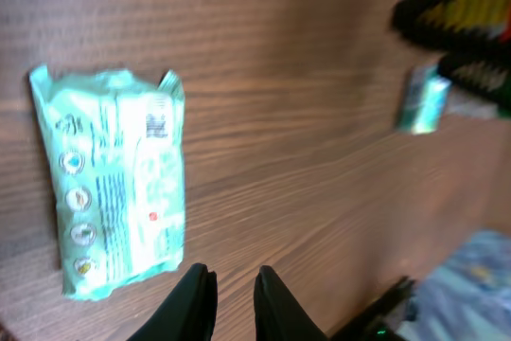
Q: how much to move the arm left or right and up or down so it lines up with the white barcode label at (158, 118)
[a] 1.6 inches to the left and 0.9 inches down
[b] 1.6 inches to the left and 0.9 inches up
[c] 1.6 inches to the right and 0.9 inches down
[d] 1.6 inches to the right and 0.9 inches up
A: b
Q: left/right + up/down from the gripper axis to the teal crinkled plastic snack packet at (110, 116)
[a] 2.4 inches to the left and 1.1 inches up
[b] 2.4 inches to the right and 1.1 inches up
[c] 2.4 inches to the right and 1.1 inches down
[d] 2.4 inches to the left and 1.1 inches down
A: a
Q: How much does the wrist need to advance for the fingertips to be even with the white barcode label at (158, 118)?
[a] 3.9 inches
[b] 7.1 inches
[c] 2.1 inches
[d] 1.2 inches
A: a
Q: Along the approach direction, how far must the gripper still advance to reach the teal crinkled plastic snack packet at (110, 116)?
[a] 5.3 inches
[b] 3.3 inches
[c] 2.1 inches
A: b
